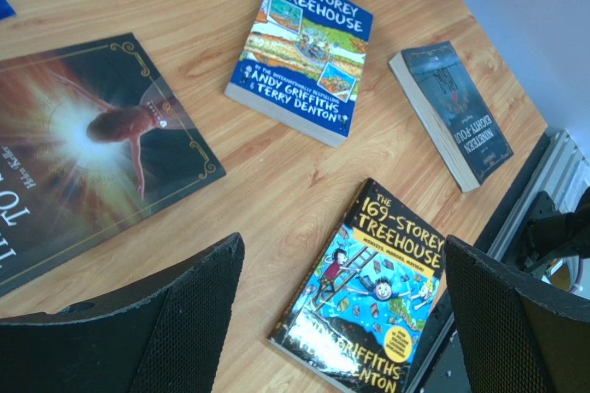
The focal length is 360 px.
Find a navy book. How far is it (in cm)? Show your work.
Position in the image: (428, 64)
Edges: (416, 48), (489, 174)
Span in the image = sqrt((489 - 416)**2 + (174 - 48)**2) = 146 px
Physical span ~ 20.7 cm
Depth = focal length * physical span / span in the image = 360 * 20.7 / 146 = 51.0 cm
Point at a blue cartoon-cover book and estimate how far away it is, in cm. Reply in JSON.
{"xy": [350, 326], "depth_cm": 32.6}
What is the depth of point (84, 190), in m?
0.259
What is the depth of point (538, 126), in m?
0.671
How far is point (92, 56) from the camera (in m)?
0.283
